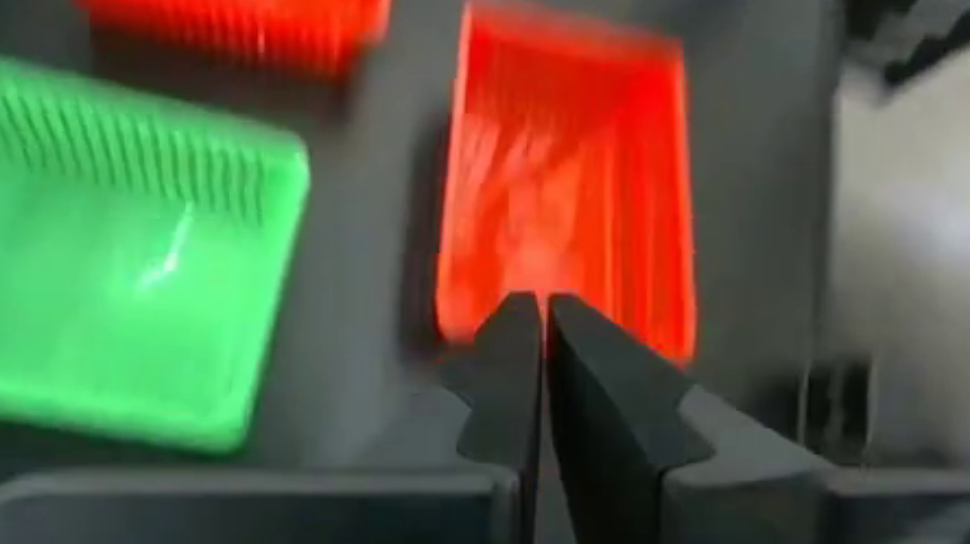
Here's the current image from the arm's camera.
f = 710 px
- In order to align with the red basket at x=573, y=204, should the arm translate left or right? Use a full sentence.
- The lateral correction needed for the red basket at x=573, y=204 is to the right.
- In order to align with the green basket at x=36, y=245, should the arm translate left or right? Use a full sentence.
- The lateral correction needed for the green basket at x=36, y=245 is to the left.
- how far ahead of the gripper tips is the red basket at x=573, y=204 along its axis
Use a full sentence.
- The fingertips would draw even with the red basket at x=573, y=204 after a forward move of 25 centimeters.
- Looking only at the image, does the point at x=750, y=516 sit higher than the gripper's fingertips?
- No.
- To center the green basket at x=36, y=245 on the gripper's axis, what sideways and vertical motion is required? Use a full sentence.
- In the tool frame, pointing the fingers straight at the green basket at x=36, y=245 calls for a shift of 20 centimeters left and 7 centimeters down.
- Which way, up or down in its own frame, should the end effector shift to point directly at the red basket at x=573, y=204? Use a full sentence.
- For pointing at the red basket at x=573, y=204, the required vertical shift in the gripper frame is down.
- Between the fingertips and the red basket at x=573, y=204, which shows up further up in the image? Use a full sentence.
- In the image, the red basket at x=573, y=204 appears further up.
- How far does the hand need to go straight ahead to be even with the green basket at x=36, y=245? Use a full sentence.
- The forward offset of the green basket at x=36, y=245 from the gripper's fingertips along the approach axis is 18 centimeters.
